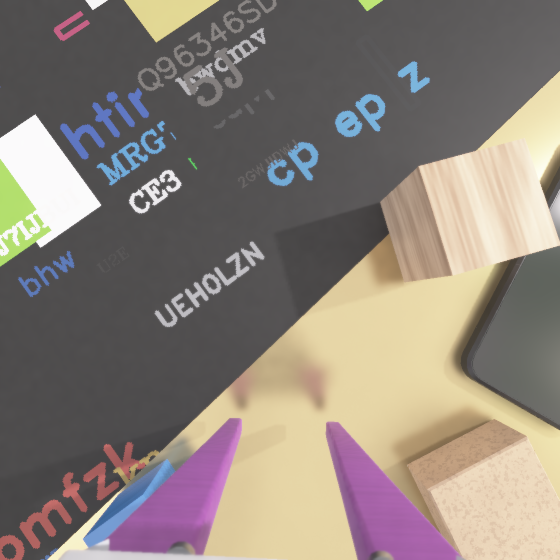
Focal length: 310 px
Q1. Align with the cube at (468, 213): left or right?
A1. Right for the cube at (468, 213).

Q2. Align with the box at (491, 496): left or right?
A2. Right for the box at (491, 496).

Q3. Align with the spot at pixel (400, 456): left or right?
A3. Right for the spot at pixel (400, 456).

